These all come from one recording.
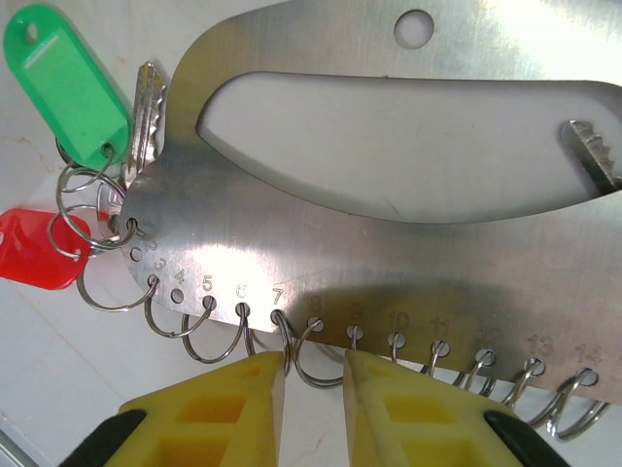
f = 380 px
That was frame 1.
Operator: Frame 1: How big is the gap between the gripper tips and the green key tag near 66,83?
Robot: Around 10.4 cm
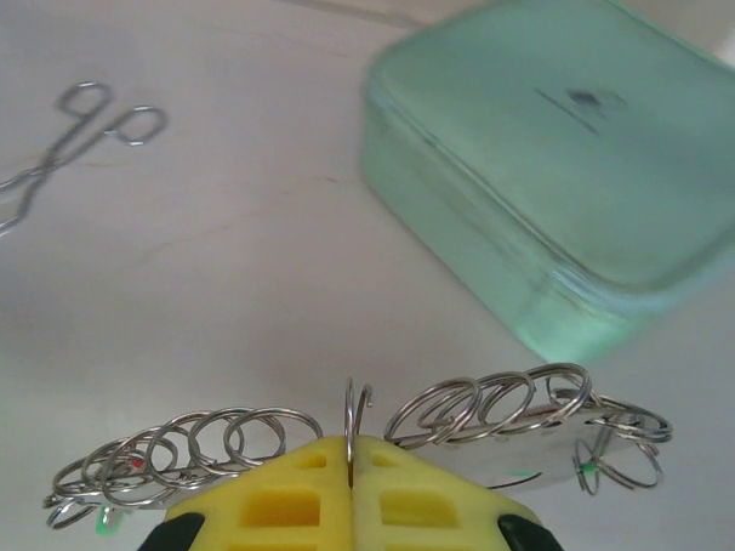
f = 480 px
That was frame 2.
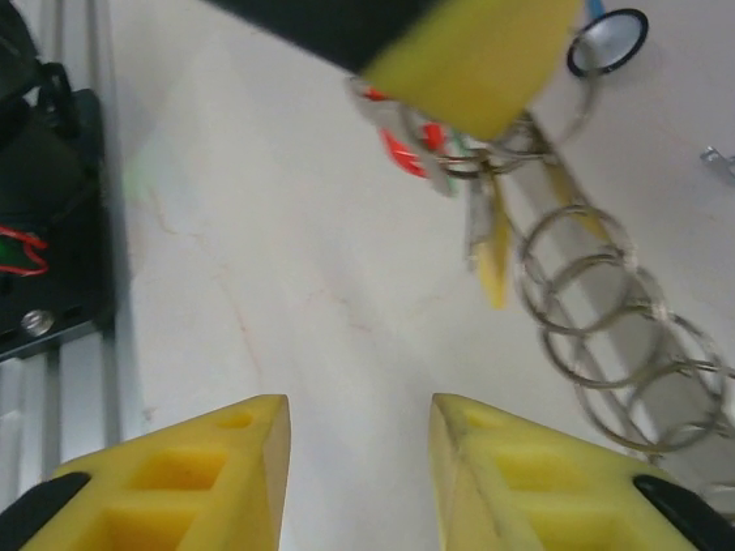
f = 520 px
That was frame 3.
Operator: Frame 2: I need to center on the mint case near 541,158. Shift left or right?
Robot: Right
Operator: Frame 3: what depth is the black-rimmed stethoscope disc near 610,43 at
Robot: Around 29.5 cm
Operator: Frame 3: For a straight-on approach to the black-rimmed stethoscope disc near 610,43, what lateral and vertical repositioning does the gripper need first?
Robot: Right by 14.6 cm, up by 4.0 cm
